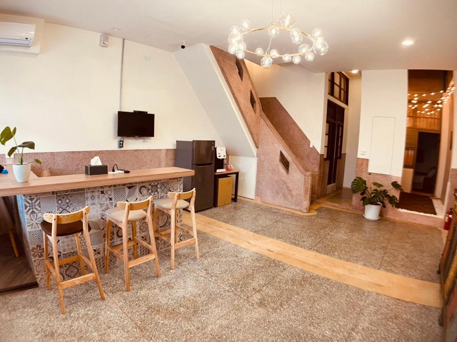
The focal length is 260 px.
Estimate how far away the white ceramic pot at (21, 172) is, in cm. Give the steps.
Edges: (21, 164), (21, 182)
True size ≈ 17.3 cm
Size in pixels = 182 - 164 = 18 px
Depth = focal length × true size / size in pixels = 260 × 17.3 / 18 = 249.9 cm
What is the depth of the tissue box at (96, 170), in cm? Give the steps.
Edges: (84, 170), (107, 169)
True size ≈ 26.2 cm
Size in pixels = √((107 - 84)² + (170 - 169)²) = 23 px
Depth = focal length × true size / size in pixels = 260 × 26.2 / 23 = 296.2 cm
